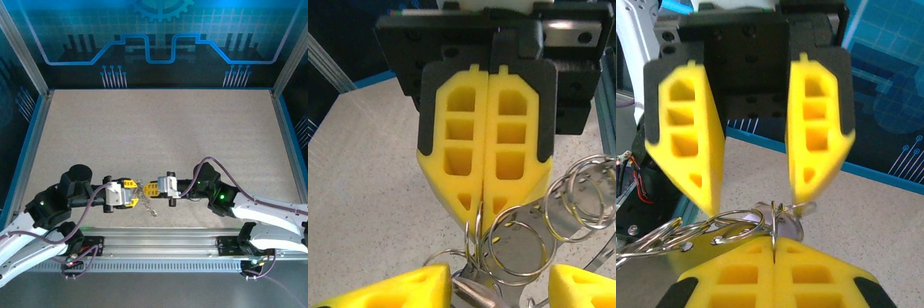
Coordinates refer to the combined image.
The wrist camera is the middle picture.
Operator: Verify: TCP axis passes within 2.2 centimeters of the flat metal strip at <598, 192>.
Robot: No.
